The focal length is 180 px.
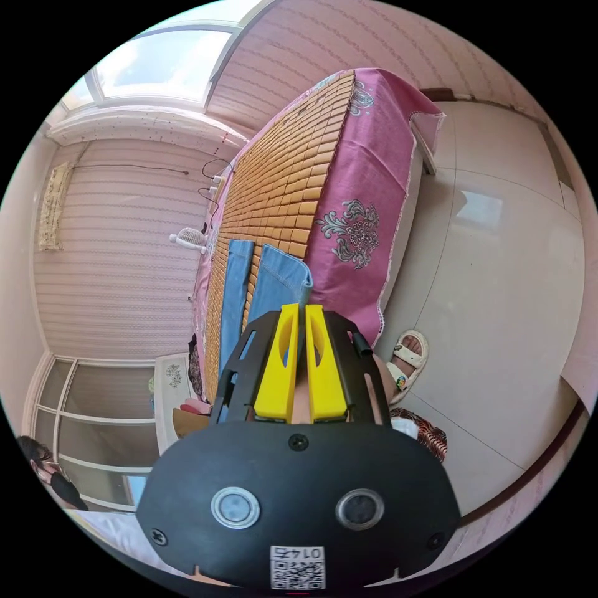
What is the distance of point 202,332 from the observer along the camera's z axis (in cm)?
122.6

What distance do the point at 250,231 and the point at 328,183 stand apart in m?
0.28

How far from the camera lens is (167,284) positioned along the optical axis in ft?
5.58

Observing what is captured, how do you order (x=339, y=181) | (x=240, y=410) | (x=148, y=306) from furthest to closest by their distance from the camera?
(x=148, y=306) > (x=339, y=181) > (x=240, y=410)

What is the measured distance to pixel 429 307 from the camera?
519 millimetres

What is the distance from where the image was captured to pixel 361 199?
0.829 feet

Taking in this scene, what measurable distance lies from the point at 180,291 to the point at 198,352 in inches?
33.71

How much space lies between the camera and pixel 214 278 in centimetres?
84.9

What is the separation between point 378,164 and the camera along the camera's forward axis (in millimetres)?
242

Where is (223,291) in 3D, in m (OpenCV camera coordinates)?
(-0.295, -0.049, 0.632)

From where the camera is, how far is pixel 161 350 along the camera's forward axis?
1855mm

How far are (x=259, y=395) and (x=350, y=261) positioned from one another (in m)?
0.28

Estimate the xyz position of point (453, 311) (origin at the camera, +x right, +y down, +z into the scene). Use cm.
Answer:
(50.5, 2.1, 45.1)

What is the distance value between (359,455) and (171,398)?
2.15 m

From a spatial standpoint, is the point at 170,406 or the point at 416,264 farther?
the point at 170,406

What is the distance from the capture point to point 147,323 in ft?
5.46

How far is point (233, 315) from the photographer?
51.6 cm

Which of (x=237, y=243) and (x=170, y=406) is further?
(x=170, y=406)

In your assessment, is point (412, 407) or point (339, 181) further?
point (412, 407)

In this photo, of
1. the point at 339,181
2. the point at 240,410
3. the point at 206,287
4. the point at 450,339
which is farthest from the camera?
the point at 206,287

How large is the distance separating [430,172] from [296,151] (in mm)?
588

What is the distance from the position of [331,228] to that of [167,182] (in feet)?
6.93

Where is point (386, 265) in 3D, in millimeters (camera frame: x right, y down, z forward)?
(202, -93, 379)
